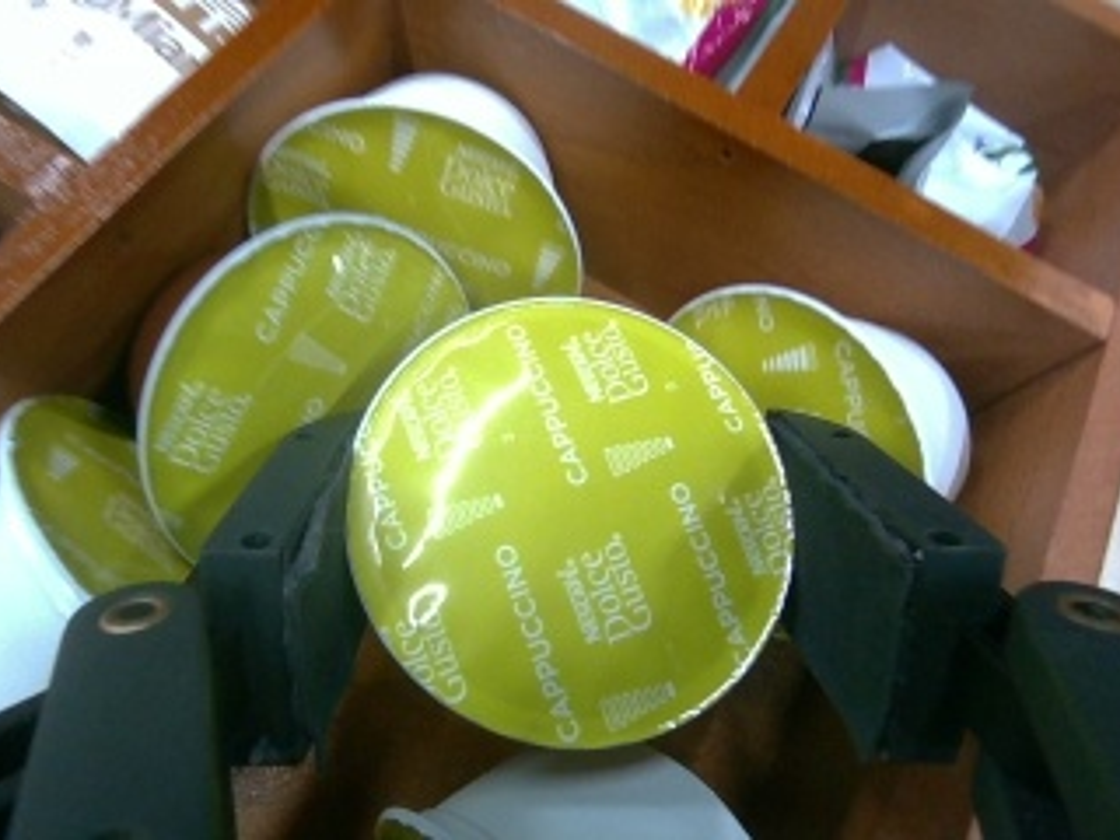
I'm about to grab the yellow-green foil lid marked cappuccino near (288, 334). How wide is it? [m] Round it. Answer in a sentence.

The real-world width of the yellow-green foil lid marked cappuccino near (288, 334) is close to 0.02 m.

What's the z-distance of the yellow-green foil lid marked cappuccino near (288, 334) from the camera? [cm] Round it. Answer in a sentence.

The yellow-green foil lid marked cappuccino near (288, 334) sits 9 cm from the camera.

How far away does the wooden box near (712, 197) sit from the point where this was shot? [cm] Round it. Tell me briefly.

The depth of the wooden box near (712, 197) is 12 cm.

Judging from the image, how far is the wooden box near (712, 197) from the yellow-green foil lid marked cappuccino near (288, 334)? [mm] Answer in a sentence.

The wooden box near (712, 197) and the yellow-green foil lid marked cappuccino near (288, 334) are 70 mm apart.

